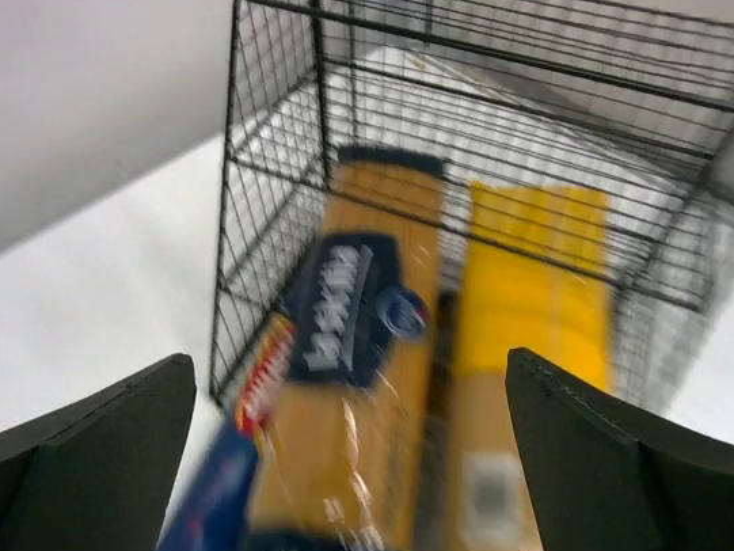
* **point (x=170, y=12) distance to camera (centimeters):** 50.0
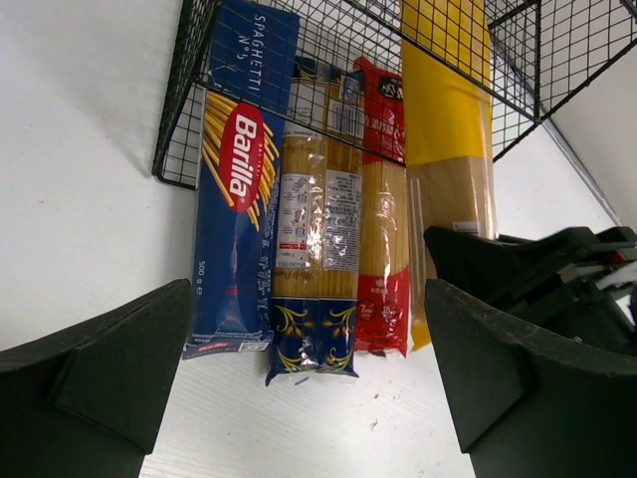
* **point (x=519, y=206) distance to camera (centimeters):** 55.4
